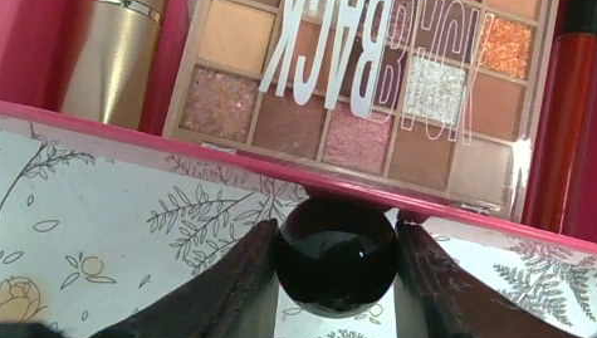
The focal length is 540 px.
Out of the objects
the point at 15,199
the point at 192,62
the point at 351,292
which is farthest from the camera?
the point at 15,199

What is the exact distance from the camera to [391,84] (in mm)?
151

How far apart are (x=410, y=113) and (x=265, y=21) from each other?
4.7cm

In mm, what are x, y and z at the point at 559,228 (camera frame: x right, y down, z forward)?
(79, 18, 156)

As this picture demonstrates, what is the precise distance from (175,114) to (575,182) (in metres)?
0.118

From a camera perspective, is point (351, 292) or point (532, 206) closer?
point (351, 292)

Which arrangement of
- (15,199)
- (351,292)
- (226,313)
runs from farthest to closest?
(15,199) > (351,292) > (226,313)

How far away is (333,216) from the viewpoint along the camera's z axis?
12.8cm

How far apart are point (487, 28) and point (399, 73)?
32 millimetres

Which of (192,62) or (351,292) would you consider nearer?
(351,292)

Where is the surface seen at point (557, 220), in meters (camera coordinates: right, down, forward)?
(0.078, 0.016, 0.156)

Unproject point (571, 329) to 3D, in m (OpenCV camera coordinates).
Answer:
(0.127, 0.075, 0.240)

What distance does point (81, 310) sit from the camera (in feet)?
0.710

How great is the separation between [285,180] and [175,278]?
4.35 inches

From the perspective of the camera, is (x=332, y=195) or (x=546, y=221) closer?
(x=332, y=195)

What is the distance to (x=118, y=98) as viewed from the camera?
13.5 centimetres

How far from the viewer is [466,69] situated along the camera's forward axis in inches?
6.07

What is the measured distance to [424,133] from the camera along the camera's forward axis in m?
0.152

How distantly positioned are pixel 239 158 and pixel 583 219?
10.5 centimetres

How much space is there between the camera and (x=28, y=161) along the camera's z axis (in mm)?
219

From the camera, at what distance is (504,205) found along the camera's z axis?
154 mm

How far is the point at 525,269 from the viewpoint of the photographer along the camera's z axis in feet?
0.787

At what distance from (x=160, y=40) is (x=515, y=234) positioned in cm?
10.4
